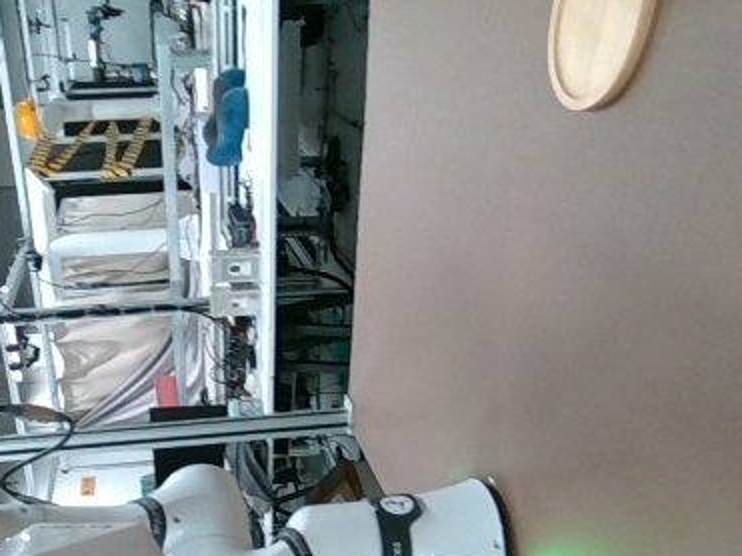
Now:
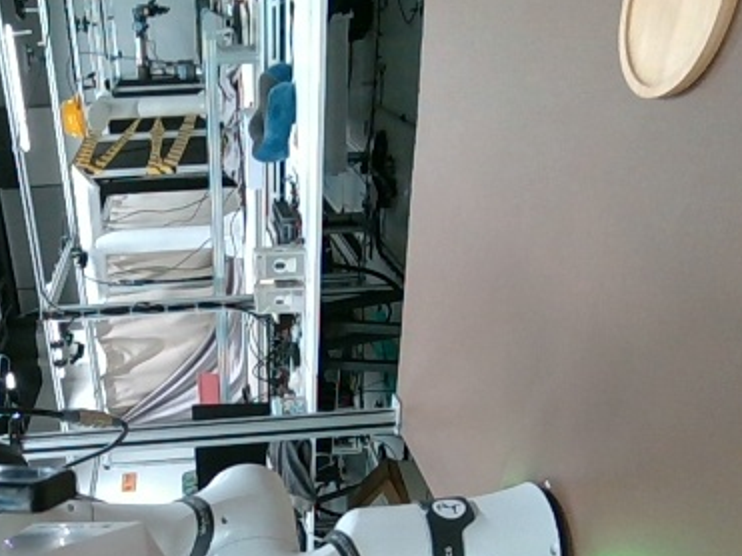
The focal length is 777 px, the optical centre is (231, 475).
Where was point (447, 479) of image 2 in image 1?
[396, 476]
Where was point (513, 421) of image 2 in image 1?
[458, 419]
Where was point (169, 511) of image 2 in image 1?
[122, 510]
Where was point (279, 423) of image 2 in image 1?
[235, 424]
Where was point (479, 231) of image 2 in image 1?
[424, 235]
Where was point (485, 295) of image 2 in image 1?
[430, 297]
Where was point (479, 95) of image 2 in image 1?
[422, 103]
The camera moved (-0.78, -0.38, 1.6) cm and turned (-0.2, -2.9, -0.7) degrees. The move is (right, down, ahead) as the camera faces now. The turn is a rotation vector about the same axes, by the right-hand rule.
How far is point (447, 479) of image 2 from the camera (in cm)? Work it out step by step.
Match in image 1: (396, 476)
Lens distortion: small
Without the rotation = (396, 476) rotated by (0.2, 2.9, 0.7) degrees = (438, 476)
Shift in x = 438 - 447 = -9 px, too small to triangulate
Estimated depth ≈ 132.5 cm
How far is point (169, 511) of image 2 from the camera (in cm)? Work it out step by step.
Match in image 1: (122, 510)
Lens distortion: small
Without the rotation = (122, 510) rotated by (0.2, 2.9, 0.7) degrees = (161, 506)
Shift in x = 161 - 169 = -8 px, too small to triangulate
Estimated depth ≈ 77.5 cm
